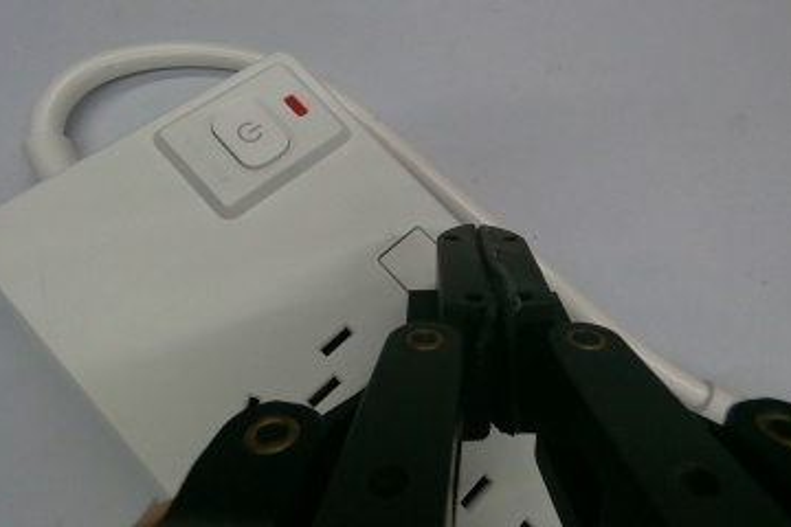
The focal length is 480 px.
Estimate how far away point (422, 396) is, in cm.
6.2
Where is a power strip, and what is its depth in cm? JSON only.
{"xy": [205, 264], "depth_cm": 10.6}
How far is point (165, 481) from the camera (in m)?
0.092
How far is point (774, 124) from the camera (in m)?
0.195
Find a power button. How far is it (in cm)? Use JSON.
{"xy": [251, 137], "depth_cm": 11.6}
